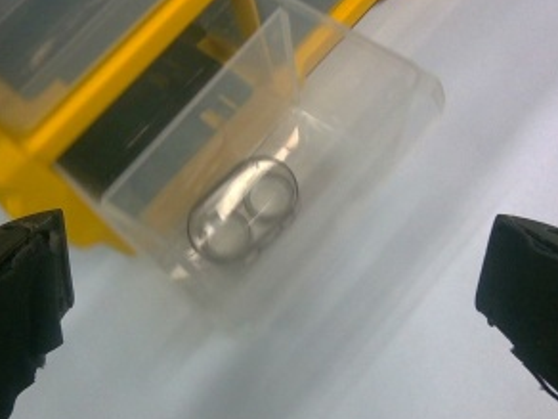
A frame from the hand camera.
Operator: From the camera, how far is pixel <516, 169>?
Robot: About 24.4 centimetres.
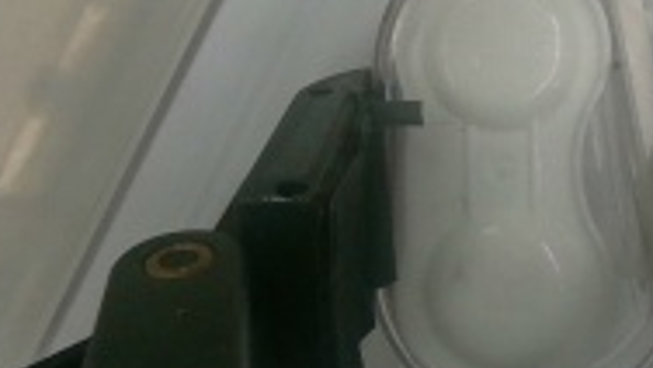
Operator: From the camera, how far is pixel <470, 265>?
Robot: About 8.0 centimetres.
